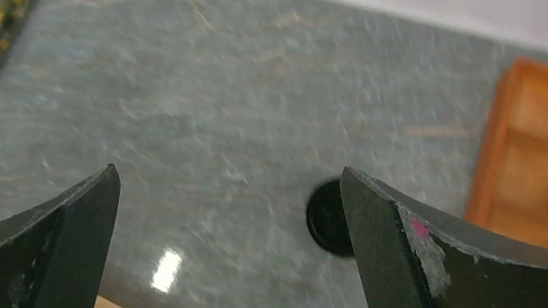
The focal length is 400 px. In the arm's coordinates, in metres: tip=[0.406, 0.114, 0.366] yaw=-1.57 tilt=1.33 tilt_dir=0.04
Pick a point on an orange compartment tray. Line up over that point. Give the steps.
Orange compartment tray: at (515, 202)
Where the gripper would land: (279, 272)
Error right in the image: about 0.265 m
Error up in the image: about 0.064 m
Image right, in the arm's axes = (cos(yaw), sin(yaw)) = (cos(-1.57), sin(-1.57)) = (0.001, -1.000)
Image up, in the arm's axes = (-sin(yaw), cos(yaw)) = (1.000, 0.001)
Move = error right * image right + error up * image up = 0.265 * (0.001, -1.000) + 0.064 * (1.000, 0.001) = (0.064, -0.265) m
New position = tip + move = (0.406, 0.114) + (0.064, -0.265) = (0.470, -0.151) m
Length of the move = sqrt(0.064^2 + (-0.265)^2) = 0.273 m
Already lined up (within 0.02 m)? 0.273 >= 0.02, so no
